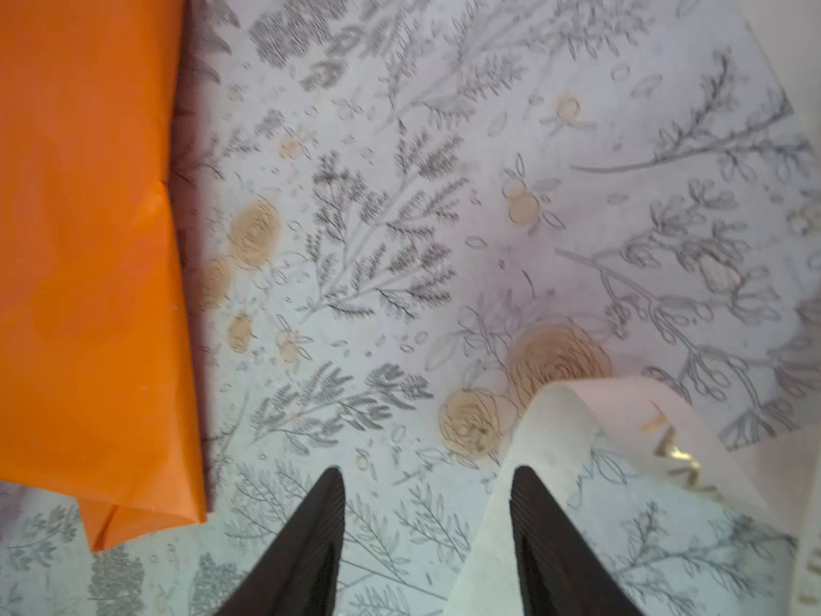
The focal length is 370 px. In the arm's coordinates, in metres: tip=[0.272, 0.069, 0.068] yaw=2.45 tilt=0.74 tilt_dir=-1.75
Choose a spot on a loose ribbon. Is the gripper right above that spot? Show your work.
Loose ribbon: at (550, 415)
Where the gripper would land: (486, 434)
Gap right in the picture ≈ 0.026 m
Gap up in the picture ≈ 0.008 m
Picture right, in the arm's axes = (cos(yaw), sin(yaw)) = (cos(2.45), sin(2.45)) = (-0.770, 0.638)
Picture up, in the arm's axes = (-sin(yaw), cos(yaw)) = (-0.638, -0.770)
Move = gap right × picture right + gap up × picture up = 0.026 × (-0.770, 0.638) + 0.008 × (-0.638, -0.770) = (-0.025, 0.010) m
Target = tip + move = (0.272, 0.069) + (-0.025, 0.010) = (0.247, 0.079) m
Length of the move = √((-0.025)² + 0.010²) = 0.027 m
Lined up (within 0.02 m)? 0.027 ≥ 0.02, so no
